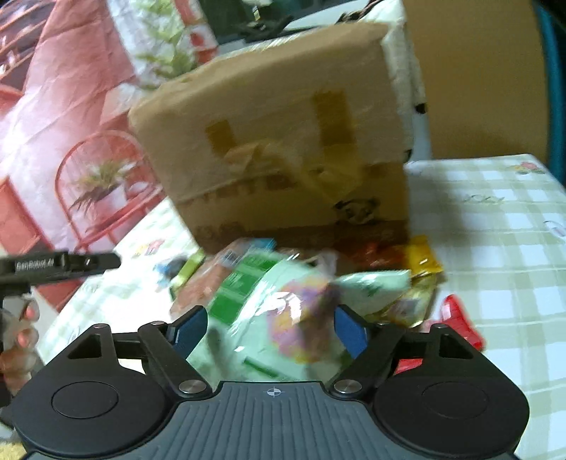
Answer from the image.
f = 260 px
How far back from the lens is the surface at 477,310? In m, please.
0.177 meters.
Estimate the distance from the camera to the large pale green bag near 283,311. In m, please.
0.134 meters.
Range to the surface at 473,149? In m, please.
0.450 meters.
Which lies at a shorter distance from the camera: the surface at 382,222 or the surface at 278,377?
The surface at 278,377.
